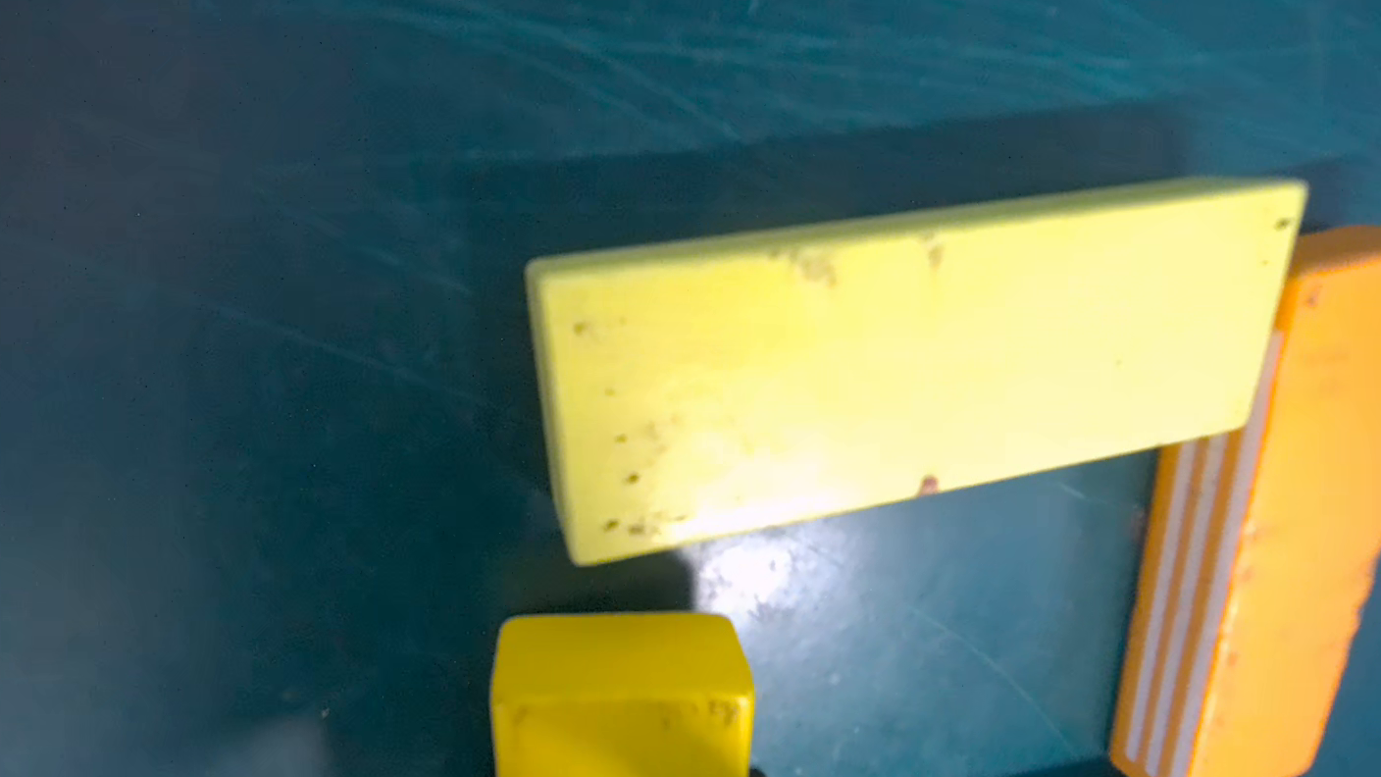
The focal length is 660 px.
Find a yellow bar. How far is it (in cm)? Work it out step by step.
Pixel: (835, 368)
Edge pixels: (912, 213), (946, 489)
Apparent size = sqrt((946 - 912)^2 + (489 - 213)^2) = 278 px
Real size: about 2.9 cm
Distance from the camera = focal length * real size / apparent size = 660 * 2.9 / 278 = 6.9 cm
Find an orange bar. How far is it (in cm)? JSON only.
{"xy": [1272, 498], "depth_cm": 9.1}
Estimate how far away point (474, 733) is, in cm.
8.9
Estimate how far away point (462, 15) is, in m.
0.063
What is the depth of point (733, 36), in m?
0.069
